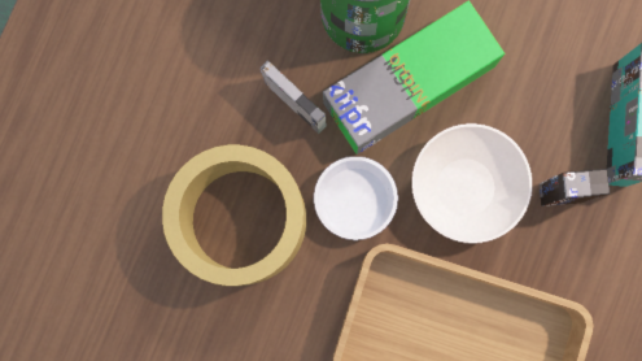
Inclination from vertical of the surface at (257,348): 90 deg
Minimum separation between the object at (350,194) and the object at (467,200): 1.3 centimeters
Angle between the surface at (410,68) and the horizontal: 0 deg
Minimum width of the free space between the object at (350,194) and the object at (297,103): 2.8 centimeters
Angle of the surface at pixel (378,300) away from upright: 90 deg
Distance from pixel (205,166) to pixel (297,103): 8.0 centimeters
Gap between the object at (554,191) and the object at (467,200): 1.3 centimeters
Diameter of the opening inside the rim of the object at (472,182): 8.4 centimeters
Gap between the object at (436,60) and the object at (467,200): 2.3 centimeters
